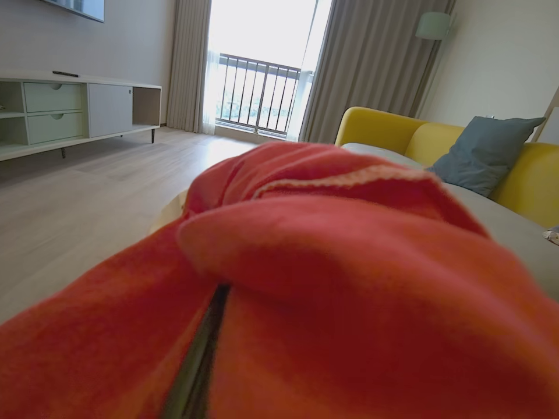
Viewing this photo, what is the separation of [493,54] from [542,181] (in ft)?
5.066

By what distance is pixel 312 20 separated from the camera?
10.413ft

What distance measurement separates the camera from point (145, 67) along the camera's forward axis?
264.8 centimetres

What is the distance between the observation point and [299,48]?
330.8 centimetres

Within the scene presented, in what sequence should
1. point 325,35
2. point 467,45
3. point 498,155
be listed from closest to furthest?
1. point 498,155
2. point 467,45
3. point 325,35

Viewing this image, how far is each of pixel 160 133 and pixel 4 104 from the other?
1.857 m

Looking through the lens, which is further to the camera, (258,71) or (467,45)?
(258,71)

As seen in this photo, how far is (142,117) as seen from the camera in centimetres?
222.8

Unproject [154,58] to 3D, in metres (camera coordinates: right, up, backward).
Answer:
(-1.252, 1.519, -2.789)

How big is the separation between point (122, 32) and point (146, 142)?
891 mm

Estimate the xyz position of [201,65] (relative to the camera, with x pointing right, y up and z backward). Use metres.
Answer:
(-0.873, 1.606, -3.152)

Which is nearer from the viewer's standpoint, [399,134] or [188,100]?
[399,134]

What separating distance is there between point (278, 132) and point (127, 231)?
9.025 ft

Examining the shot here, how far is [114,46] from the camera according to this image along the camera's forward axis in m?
2.142

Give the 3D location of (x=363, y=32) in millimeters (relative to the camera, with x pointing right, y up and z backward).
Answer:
(874, 1856, -3096)

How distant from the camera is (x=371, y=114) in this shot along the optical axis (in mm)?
2624

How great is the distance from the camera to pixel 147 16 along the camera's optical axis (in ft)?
8.167

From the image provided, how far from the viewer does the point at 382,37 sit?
122.22 inches

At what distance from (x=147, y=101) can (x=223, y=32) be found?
1599 millimetres

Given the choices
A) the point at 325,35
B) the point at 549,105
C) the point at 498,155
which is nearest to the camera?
the point at 498,155

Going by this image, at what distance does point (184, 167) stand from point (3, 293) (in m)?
1.464

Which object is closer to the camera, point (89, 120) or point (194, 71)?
point (89, 120)

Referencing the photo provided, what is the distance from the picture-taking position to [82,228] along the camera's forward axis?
1073 mm
